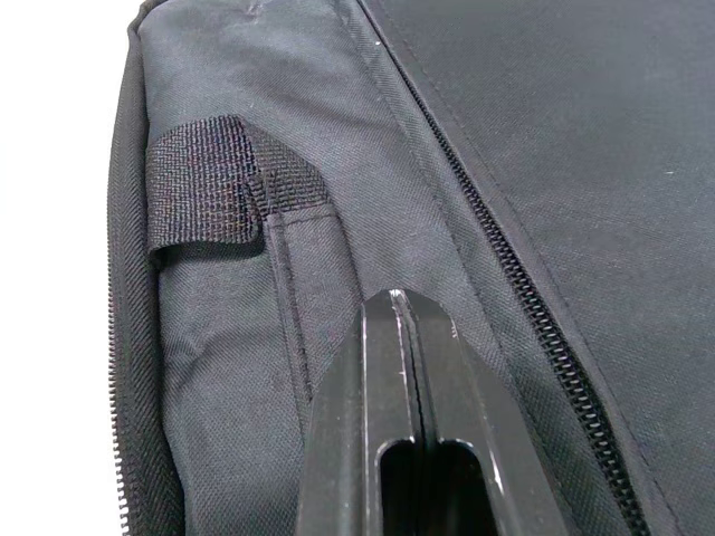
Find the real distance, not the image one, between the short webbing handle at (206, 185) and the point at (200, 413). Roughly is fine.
6 cm.
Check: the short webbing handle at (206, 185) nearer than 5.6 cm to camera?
No.
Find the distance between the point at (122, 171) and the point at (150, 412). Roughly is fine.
7 cm.
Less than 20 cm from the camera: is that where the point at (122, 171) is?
Yes.
